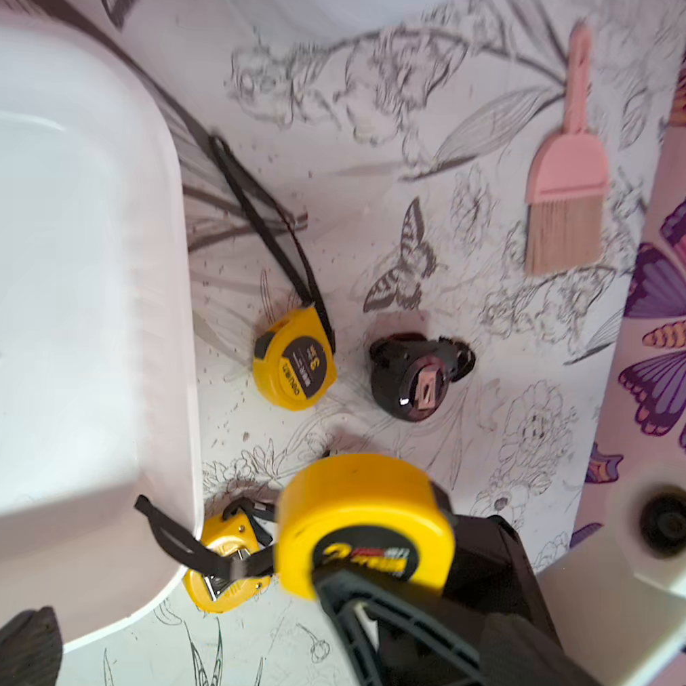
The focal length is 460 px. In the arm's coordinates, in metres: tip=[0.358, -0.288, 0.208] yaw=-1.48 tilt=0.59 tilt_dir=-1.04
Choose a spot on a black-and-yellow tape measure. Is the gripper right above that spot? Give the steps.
Black-and-yellow tape measure: at (365, 512)
Spot straight below the gripper: (102, 406)
Error right in the picture ≈ 0.044 m
Error up in the picture ≈ 0.005 m (measured parallel to the ground, though from here the point appears below the landing spot)
Picture right, in the arm's axes = (cos(yaw), sin(yaw)) = (cos(-1.48), sin(-1.48)) = (0.091, -0.996)
Picture up, in the arm's axes = (-sin(yaw), cos(yaw)) = (0.996, 0.091)
Move = error right × picture right + error up × picture up = 0.044 × (0.091, -0.996) + 0.005 × (0.996, 0.091) = (0.009, -0.043) m
New position = tip + move = (0.358, -0.288) + (0.009, -0.043) = (0.367, -0.331) m
Distance to move = √(0.009² + (-0.043)²) = 0.044 m
Lined up (within 0.02 m)? 0.044 ≥ 0.02, so no
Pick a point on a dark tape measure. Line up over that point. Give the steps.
Dark tape measure: at (419, 365)
Spot straight below the gripper: (102, 406)
Error right in the picture ≈ 0.211 m
Error up in the picture ≈ 0.008 m
Picture right, in the arm's axes = (cos(yaw), sin(yaw)) = (cos(-1.48), sin(-1.48)) = (0.091, -0.996)
Picture up, in the arm's axes = (-sin(yaw), cos(yaw)) = (0.996, 0.091)
Move = error right × picture right + error up × picture up = 0.211 × (0.091, -0.996) + 0.008 × (0.996, 0.091) = (0.027, -0.209) m
New position = tip + move = (0.358, -0.288) + (0.027, -0.209) = (0.385, -0.497) m
Distance to move = √(0.027² + (-0.209)²) = 0.211 m
Already lined up (within 0.02 m)? 0.211 ≥ 0.02, so no
